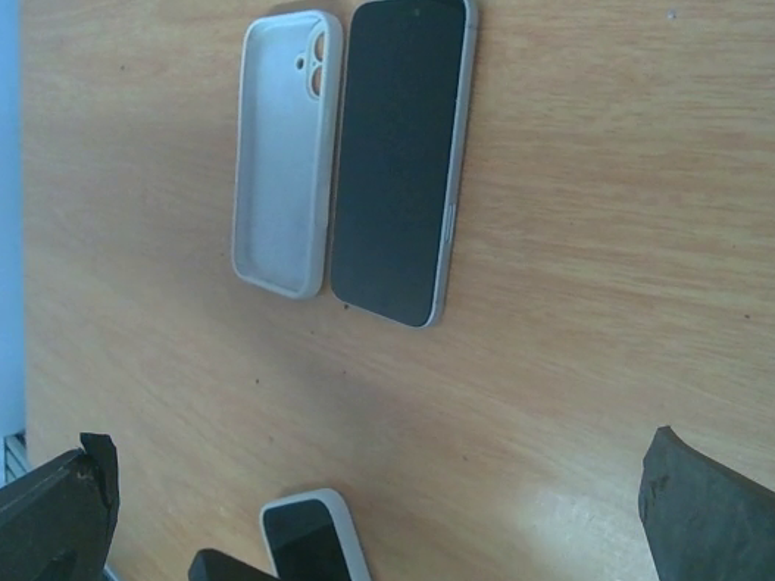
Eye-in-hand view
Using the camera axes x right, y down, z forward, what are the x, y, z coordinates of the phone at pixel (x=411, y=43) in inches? (0.7, -4.0, 10.0)
